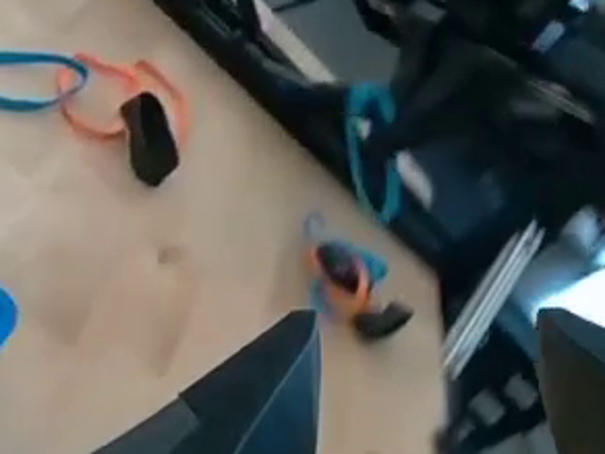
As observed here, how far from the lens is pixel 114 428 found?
293 millimetres

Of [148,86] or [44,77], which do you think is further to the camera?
[148,86]

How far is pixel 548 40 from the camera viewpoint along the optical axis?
0.32 meters

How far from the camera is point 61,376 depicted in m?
0.29

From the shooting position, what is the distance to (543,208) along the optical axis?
58.7 centimetres

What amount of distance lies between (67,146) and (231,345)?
13.7 centimetres

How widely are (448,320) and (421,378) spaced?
0.10 metres

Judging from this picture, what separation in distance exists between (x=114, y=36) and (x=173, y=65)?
0.05 m

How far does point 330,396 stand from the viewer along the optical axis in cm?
41.5

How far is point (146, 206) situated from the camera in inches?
15.13

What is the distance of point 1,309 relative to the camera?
0.21 metres

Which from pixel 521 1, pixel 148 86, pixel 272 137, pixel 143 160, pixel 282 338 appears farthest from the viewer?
pixel 272 137

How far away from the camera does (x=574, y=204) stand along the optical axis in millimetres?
573

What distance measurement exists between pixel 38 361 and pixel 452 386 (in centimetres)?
35.7

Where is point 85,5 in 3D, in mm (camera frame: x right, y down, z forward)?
(-138, -143, 445)

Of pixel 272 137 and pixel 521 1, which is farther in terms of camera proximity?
pixel 272 137

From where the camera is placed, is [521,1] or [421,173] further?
[421,173]

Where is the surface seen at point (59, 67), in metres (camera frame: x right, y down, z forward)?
(-0.136, -0.090, 0.391)

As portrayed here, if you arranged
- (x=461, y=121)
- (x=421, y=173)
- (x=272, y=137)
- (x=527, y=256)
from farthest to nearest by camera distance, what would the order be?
(x=421, y=173)
(x=527, y=256)
(x=272, y=137)
(x=461, y=121)

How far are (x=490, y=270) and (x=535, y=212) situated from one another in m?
0.07

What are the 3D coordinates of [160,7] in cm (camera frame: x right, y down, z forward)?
(-10.6, -16.5, 51.6)

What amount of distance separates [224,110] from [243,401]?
0.45m

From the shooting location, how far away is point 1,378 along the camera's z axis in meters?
0.27
